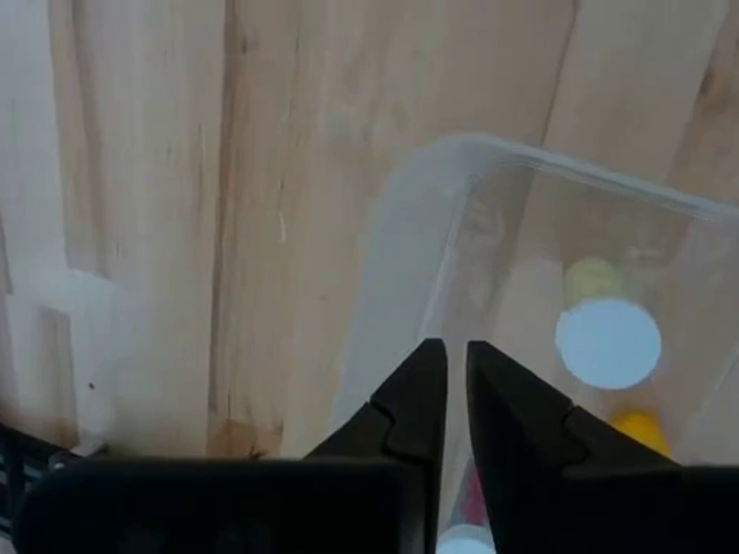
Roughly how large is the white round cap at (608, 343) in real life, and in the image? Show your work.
Real size ≈ 2.8 cm
Opposite edges: (556, 343), (661, 343)
Size in the image = 661 − 556 = 105 px
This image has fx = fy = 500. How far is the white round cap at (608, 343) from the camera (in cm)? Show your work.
Depth = focal length × real size / size in the image = 500 × 2.8 / 105 = 13.3 cm
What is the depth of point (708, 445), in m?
0.211
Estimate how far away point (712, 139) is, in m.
0.177
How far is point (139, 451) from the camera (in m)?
0.300
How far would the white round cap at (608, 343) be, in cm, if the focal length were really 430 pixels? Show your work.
Depth = focal length × real size / size in the image = 430 × 2.8 / 105 = 11.5 cm
